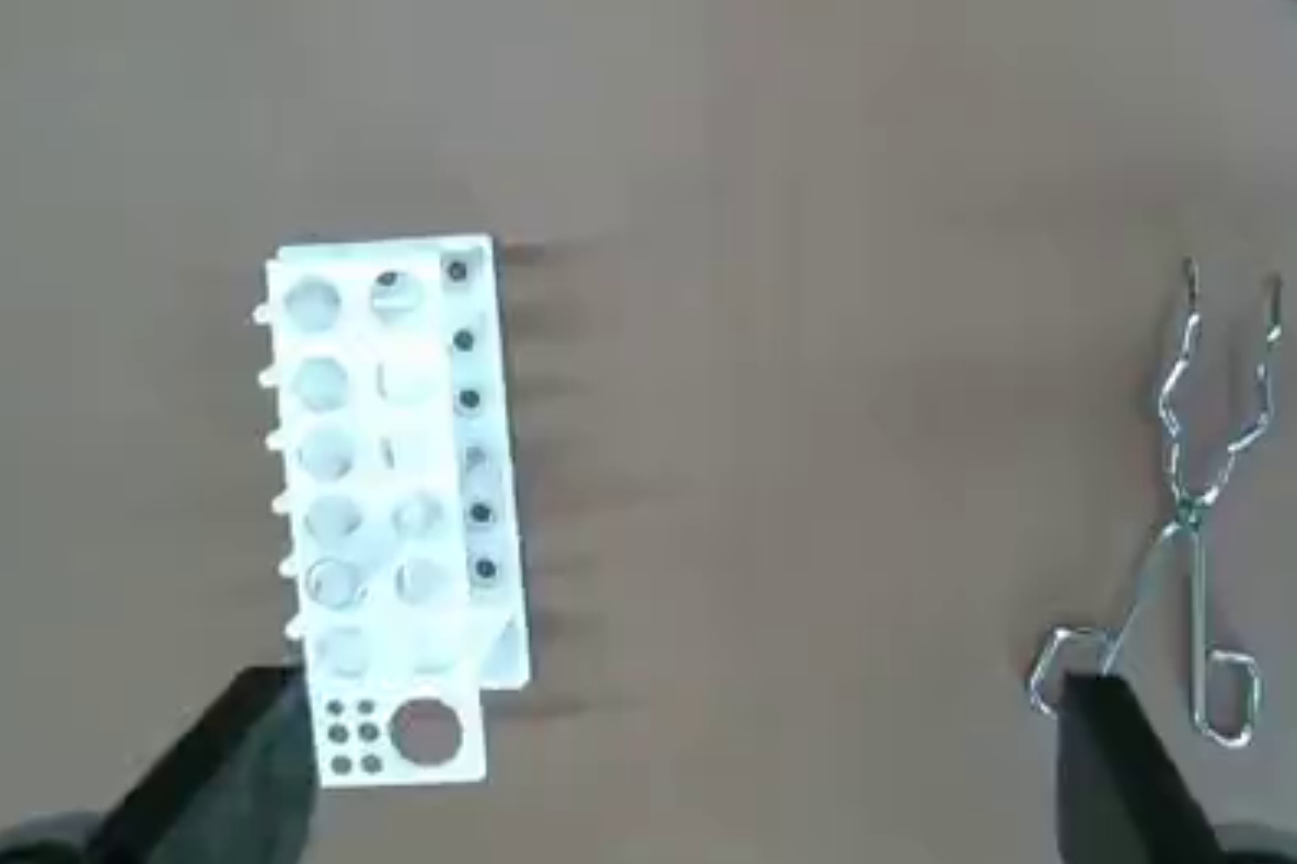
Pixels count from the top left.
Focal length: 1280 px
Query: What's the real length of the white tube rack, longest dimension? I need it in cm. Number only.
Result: 22.6
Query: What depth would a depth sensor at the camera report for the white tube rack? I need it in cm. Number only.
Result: 51.7
